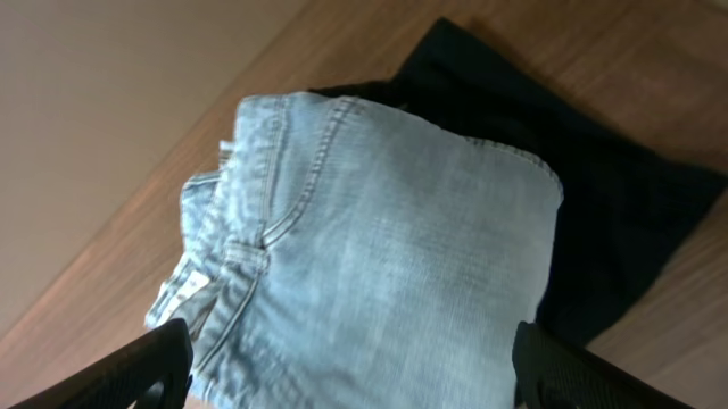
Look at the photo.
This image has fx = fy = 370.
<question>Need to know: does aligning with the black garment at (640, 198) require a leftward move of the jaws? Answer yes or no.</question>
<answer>no</answer>
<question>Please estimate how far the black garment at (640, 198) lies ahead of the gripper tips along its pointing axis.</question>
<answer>13.4 centimetres</answer>
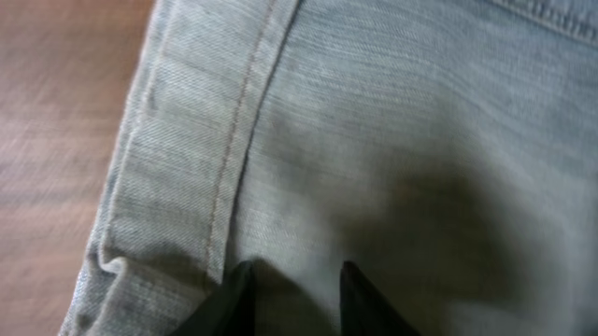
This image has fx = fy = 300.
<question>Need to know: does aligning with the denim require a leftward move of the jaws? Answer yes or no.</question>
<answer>no</answer>
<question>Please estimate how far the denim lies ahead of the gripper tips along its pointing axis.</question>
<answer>3.3 centimetres</answer>
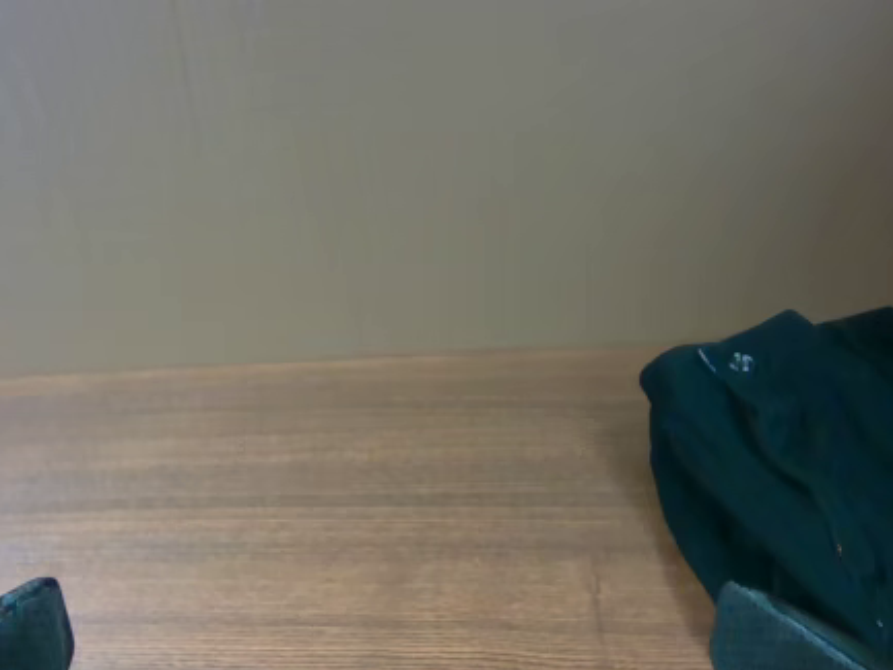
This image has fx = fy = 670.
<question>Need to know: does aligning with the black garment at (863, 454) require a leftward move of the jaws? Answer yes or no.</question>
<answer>no</answer>
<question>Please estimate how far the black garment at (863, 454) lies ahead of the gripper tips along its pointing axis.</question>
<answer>22.2 centimetres</answer>
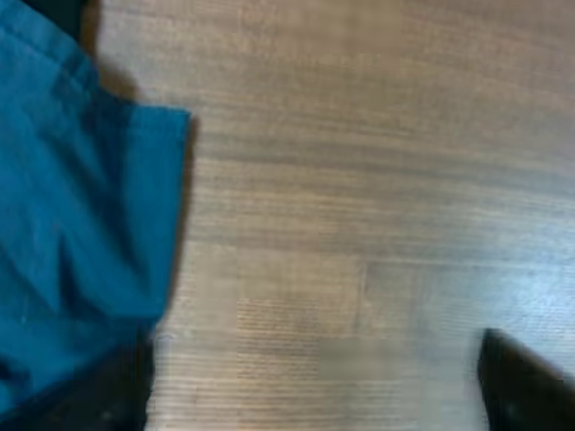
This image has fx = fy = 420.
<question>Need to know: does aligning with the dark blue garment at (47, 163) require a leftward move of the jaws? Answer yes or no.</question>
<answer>yes</answer>
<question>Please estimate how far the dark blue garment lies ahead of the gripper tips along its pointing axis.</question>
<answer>7.8 centimetres</answer>
